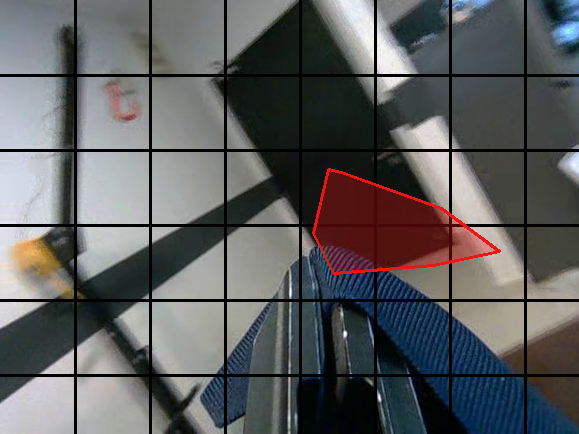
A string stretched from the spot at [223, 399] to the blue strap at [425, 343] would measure 59 mm.
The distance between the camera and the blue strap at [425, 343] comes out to 76 mm.
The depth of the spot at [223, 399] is 103 mm.
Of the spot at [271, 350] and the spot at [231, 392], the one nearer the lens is the spot at [271, 350].
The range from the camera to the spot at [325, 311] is 79 mm.
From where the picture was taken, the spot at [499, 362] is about 78 mm away.
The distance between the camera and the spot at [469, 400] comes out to 69 mm.
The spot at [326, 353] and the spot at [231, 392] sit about 46 mm from each other.
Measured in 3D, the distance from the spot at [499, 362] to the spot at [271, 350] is 48 mm.
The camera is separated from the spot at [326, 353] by 69 mm.
